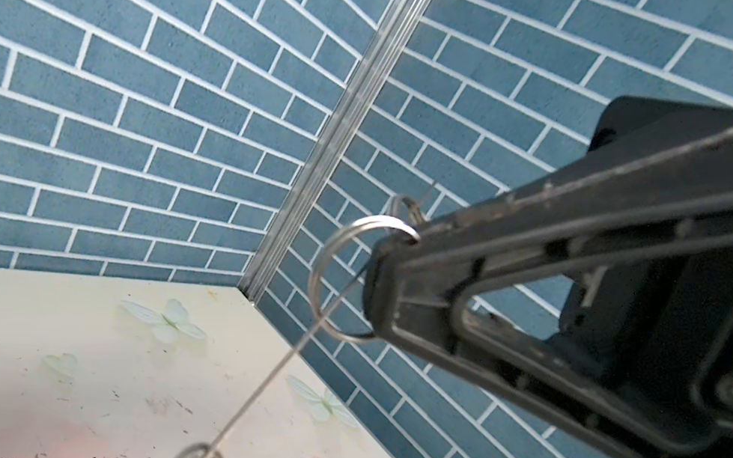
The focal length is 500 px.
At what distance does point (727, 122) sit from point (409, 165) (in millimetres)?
696

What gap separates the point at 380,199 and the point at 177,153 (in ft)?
1.04

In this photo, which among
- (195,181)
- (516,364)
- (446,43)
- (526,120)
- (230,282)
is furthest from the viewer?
(230,282)

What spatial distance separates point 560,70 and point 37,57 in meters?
0.60

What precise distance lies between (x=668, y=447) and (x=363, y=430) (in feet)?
2.04

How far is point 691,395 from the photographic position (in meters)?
0.10

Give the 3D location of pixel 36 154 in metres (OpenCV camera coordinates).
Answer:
(-0.352, -0.079, 0.490)

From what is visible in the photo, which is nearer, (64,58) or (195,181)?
(64,58)

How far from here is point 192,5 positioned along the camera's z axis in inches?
22.04

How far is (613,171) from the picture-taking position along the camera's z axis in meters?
0.10

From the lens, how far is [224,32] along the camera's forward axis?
0.61 meters

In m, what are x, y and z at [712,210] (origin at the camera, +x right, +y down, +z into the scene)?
(0.049, -0.001, 0.092)

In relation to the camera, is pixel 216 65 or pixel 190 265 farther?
pixel 190 265

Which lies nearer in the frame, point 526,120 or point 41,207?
point 41,207

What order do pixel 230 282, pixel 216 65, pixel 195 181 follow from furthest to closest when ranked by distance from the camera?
pixel 230 282, pixel 195 181, pixel 216 65

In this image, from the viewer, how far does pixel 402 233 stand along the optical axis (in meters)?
0.09

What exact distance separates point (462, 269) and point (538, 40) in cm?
70.7

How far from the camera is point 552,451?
2.183 feet

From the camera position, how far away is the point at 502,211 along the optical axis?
0.304 feet

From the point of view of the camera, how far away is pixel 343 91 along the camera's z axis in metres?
0.83

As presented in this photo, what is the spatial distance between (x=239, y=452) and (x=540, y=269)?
469mm

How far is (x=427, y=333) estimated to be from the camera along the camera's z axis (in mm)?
94

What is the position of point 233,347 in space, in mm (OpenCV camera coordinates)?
(-179, 150, 651)
